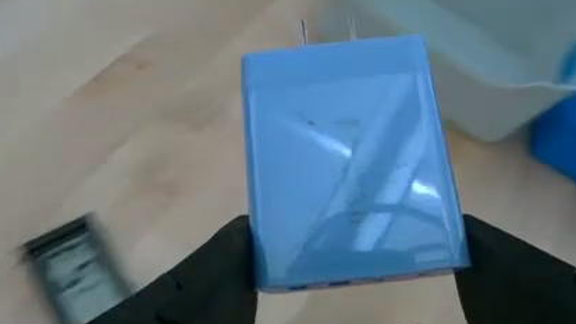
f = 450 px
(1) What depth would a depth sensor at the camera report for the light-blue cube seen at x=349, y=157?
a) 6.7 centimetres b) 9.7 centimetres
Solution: b
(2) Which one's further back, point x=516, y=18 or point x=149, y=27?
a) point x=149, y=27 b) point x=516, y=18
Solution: b
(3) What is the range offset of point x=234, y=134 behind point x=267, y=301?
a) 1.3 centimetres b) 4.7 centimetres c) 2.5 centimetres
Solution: b
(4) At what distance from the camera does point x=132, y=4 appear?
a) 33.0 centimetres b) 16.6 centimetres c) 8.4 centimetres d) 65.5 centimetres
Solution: a
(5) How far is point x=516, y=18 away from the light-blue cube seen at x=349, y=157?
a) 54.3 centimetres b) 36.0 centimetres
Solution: b
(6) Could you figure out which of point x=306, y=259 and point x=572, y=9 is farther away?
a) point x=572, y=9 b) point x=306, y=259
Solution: a
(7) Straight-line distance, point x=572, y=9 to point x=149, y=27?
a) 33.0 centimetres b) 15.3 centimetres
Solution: a
